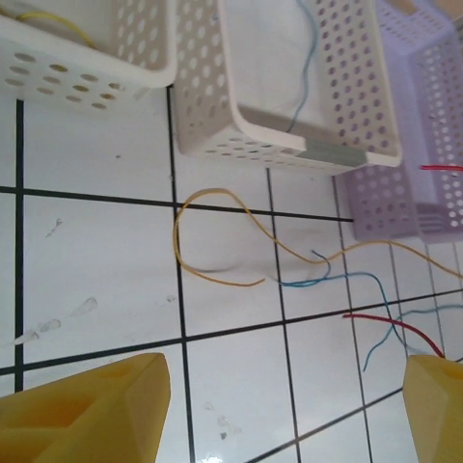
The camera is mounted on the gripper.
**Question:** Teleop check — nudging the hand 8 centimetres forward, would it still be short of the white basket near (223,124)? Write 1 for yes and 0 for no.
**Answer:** 1

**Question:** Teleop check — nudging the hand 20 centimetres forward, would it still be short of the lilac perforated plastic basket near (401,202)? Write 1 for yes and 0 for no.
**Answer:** 1

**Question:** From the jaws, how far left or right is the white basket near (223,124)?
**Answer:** Something like 4.0 centimetres left.

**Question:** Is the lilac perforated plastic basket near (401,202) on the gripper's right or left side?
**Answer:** Right for the lilac perforated plastic basket near (401,202).

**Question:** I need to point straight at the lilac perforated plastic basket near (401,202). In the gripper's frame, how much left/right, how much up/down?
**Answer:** It's 12.0 centimetres right and 7.1 centimetres down.

